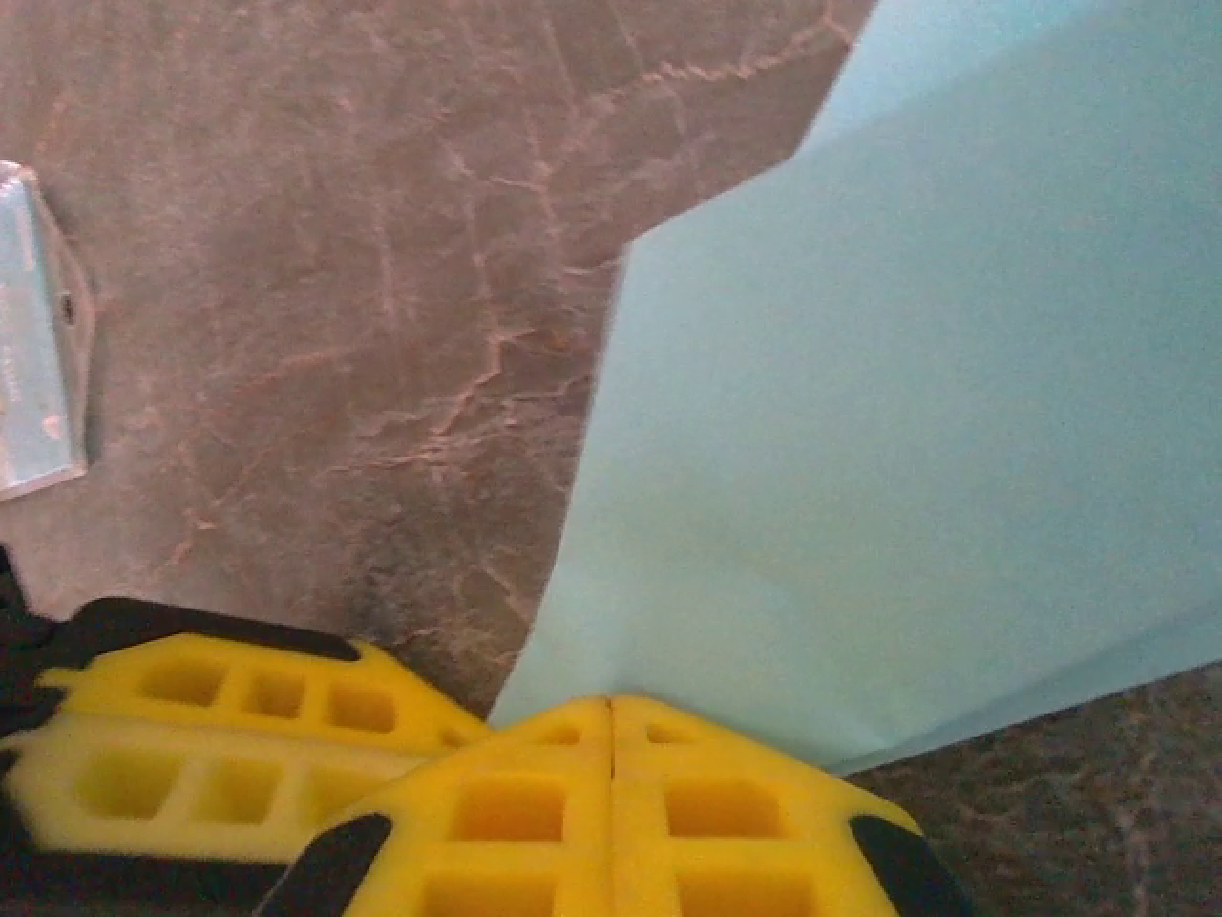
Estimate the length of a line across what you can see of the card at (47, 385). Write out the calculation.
Real size ~ 7.7 cm
Opposite edges: (47, 207), (47, 486)
Size in the image = 486 - 207 = 279 px
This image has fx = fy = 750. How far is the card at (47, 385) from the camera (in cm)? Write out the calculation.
Distance = focal length * real size / size in the image = 750 * 7.7 / 279 = 20.7 cm
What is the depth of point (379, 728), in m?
0.110
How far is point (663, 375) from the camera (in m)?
0.090
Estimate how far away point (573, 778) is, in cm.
7.0
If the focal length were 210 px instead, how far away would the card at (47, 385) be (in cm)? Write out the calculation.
Distance = focal length * real size / size in the image = 210 * 7.7 / 279 = 5.8 cm
